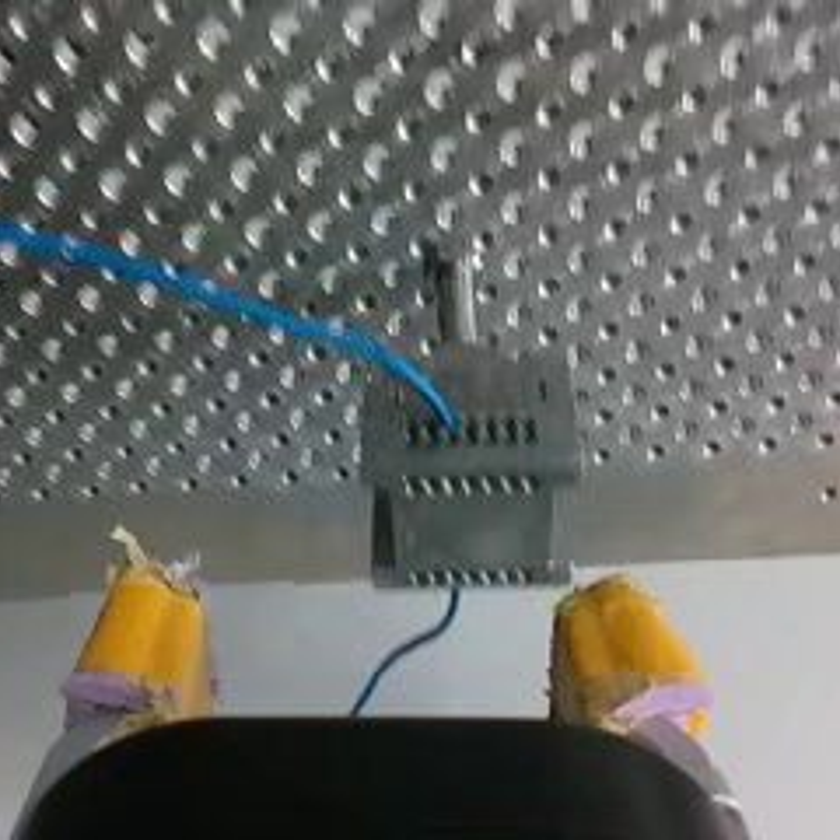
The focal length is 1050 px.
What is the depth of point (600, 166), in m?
0.311
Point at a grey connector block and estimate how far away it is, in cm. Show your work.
Pixel: (470, 481)
Edge pixels: (470, 347), (475, 582)
Size in pixels = √((475 - 470)² + (582 - 347)²) = 235 px
Physical size ≈ 5.2 cm
Distance = focal length × physical size / size in pixels = 1050 × 5.2 / 235 = 23.2 cm
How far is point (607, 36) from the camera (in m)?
0.284
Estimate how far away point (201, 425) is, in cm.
39.4
